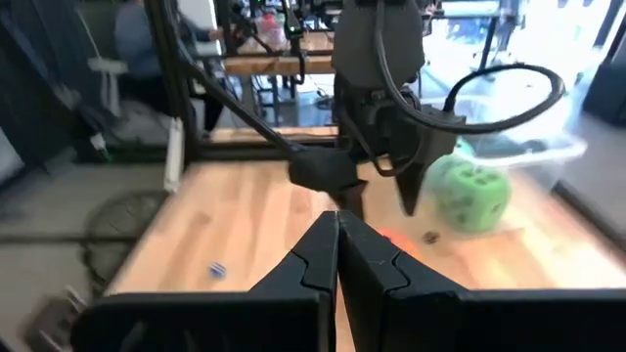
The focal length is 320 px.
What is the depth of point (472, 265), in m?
0.45
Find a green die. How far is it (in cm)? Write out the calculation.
Location: (472, 197)
Edge pixels: (443, 183), (502, 212)
Apparent size = √((502 - 443)² + (212 - 183)²) = 66 px
Actual size ≈ 9.3 cm
Distance = focal length × actual size / apparent size = 320 × 9.3 / 66 = 45.1 cm
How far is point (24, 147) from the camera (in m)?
2.18
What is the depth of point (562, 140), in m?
0.45
